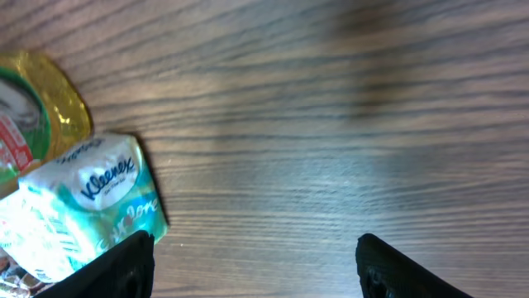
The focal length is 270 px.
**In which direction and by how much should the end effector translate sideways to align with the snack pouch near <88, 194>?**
From here, 0.079 m to the left.

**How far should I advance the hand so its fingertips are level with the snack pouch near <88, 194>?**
I'd say 0.030 m.

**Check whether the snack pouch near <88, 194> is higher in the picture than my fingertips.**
Yes.

